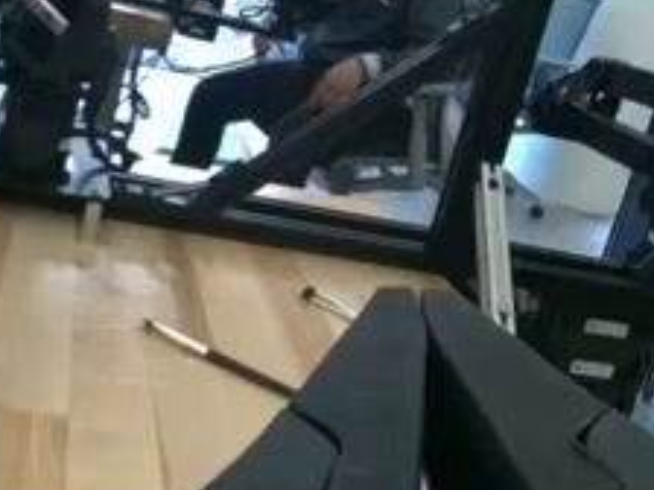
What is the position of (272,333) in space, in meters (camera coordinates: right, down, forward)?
(-0.035, 0.058, 0.633)

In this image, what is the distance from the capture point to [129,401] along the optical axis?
1.665 ft

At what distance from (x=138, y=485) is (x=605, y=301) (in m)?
0.556

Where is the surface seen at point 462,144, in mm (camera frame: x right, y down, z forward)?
(115, -86, 798)

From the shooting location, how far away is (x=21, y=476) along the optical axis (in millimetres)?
424

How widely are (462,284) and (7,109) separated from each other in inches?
15.81

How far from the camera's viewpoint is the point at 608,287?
871 mm

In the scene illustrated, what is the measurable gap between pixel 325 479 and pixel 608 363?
2.884 ft

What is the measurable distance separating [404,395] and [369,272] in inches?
28.12

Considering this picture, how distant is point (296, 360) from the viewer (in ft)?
1.983

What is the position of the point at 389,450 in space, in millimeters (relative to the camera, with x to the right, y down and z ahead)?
(5, 15, 69)

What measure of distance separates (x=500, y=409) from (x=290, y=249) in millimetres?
721

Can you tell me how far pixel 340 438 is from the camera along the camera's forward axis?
7.1 cm

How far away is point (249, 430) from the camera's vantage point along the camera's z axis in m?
0.511

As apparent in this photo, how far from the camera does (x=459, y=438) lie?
8.5 centimetres

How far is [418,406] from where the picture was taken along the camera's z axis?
78mm

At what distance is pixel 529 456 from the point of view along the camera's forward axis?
6.9cm

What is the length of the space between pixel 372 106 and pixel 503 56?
117 millimetres
